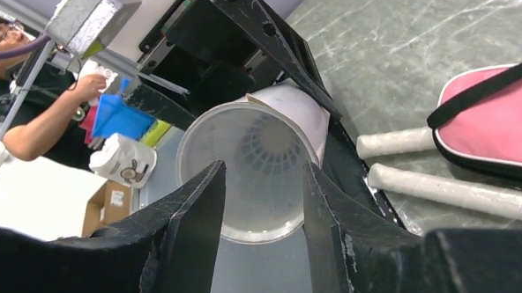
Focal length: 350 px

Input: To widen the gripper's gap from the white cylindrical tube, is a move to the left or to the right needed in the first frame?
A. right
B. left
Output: B
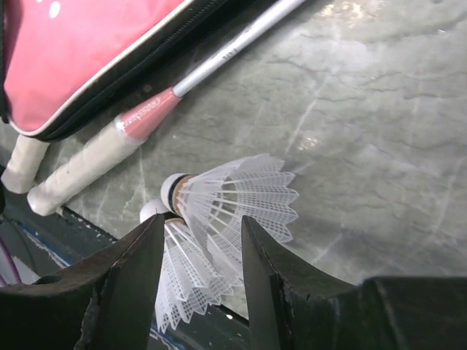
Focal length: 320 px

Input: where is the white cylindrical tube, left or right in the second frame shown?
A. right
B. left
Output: B
